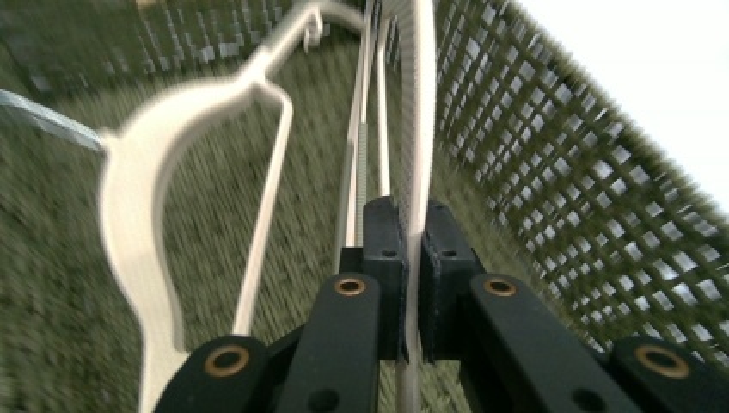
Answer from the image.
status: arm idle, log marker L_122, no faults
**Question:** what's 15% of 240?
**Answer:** 15% of 240 is 36.

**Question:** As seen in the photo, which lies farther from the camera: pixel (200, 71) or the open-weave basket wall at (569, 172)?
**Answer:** pixel (200, 71)

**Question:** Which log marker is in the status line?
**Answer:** The log marker is L_122.

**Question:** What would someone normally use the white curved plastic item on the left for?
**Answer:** It looks like a clothes hanger, so it's normally for hanging up garments.

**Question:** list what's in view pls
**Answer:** White plastic hangers, a dark green woven basket, and the black gripper fingers with brass-coloured rings at the joints.

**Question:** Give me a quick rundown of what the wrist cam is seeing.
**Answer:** A black gripper is closed around a thin white piece, with pale plastic hangers around it. They're inside a dark green woven container with gaps in its side, and the area beyond the rim at upper right is bright white.

